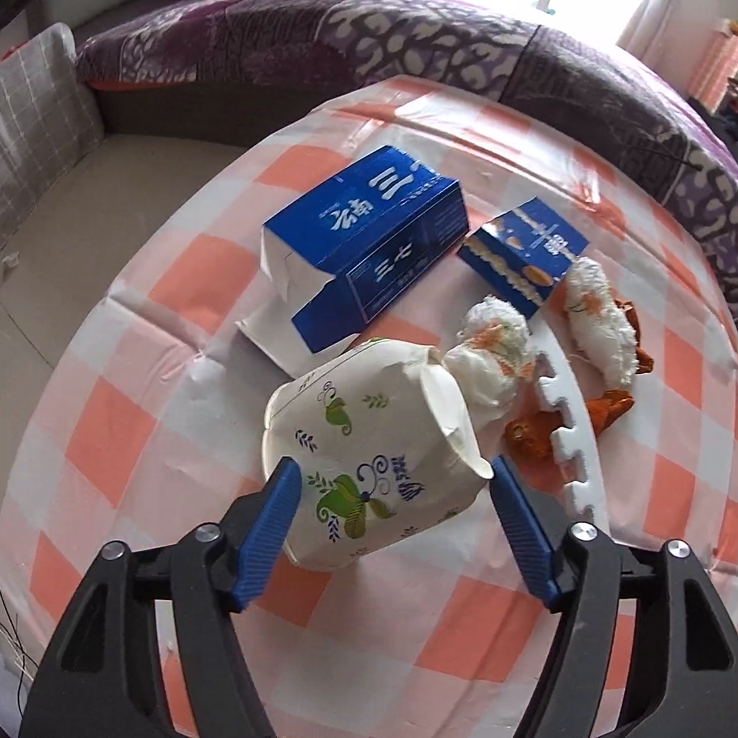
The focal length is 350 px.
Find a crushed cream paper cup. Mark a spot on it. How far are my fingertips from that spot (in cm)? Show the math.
Where the fingertips would meet: pixel (393, 467), depth ≈ 13.1 cm
Crushed cream paper cup: pixel (377, 431), depth ≈ 10.2 cm
Ahead = object depth − fingertip depth = 10.2 − 13.1 = -2.9 cm
Right of the fingertips ≈ -0.5 cm
Down from the fingertips ≈ -1.8 cm
Total distance = √(ahead² + right² + down²) = √((-2.9)² + (-0.5)² + (-1.8)²) = 3.4 cm
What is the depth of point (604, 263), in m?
0.23
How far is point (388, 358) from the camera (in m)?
0.10
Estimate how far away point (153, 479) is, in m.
0.14
